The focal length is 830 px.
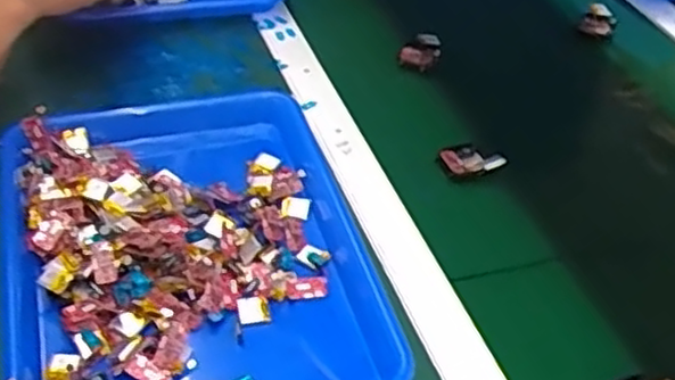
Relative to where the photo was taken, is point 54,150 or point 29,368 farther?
point 54,150

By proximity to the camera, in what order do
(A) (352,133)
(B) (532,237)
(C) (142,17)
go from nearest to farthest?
(B) (532,237), (A) (352,133), (C) (142,17)

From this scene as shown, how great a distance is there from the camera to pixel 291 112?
0.705 m

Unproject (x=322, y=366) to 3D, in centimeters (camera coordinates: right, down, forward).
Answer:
(-1.0, 11.5, 53.7)

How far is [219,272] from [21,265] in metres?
0.144

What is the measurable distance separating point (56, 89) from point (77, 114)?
85 millimetres

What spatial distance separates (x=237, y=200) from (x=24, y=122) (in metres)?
0.188

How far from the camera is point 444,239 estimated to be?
2.125 feet

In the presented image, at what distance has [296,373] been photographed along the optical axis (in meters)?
0.530

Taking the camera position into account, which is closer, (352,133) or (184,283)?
(184,283)

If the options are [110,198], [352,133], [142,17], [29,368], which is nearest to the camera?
[29,368]

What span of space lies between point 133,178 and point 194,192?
4.8cm

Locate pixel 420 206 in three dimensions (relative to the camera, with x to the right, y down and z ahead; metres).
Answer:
(0.067, 0.013, 0.672)

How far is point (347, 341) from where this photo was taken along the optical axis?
21.80 inches

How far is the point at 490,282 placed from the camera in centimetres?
62.5

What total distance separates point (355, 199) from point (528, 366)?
20.3cm

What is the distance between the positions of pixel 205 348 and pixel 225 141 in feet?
0.752

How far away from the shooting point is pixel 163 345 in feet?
1.714

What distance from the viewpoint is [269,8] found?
0.848m

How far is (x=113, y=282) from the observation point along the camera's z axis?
1.853ft

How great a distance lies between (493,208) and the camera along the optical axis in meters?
0.675

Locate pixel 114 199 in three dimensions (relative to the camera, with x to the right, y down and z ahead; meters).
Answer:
(-0.163, 0.007, 0.602)

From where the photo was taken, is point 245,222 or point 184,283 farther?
point 245,222
